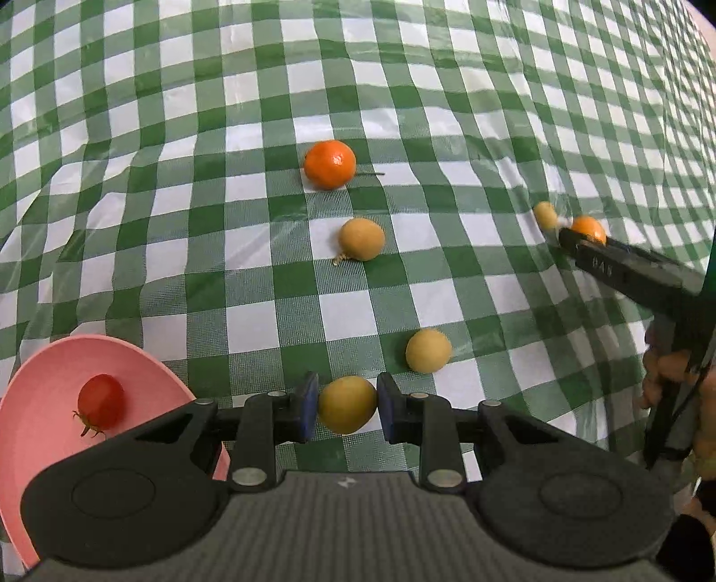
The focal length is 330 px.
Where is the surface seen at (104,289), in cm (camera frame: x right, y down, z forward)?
(-17.4, -0.7, 19.1)

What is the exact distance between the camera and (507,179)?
0.894 feet

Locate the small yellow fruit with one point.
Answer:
(545, 214)

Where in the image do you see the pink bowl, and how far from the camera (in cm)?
[148, 372], 15.8 cm

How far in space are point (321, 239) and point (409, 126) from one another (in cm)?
14.4

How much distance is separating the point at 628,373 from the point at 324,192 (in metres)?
0.299

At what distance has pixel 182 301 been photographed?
198mm

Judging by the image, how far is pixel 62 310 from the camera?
0.178m

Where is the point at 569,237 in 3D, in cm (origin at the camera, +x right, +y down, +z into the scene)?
(19.2, -5.4, 24.0)

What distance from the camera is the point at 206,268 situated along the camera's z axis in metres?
0.208

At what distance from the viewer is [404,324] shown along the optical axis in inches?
8.24

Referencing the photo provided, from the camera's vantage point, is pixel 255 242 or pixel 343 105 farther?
pixel 343 105

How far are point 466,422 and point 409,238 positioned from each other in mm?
167

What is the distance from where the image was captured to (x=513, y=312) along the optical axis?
0.222m

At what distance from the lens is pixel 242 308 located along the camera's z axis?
0.666 feet

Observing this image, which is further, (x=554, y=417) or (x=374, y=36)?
(x=374, y=36)

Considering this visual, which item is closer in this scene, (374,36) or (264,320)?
(264,320)

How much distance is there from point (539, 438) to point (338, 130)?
0.275m

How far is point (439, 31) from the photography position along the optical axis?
265 millimetres
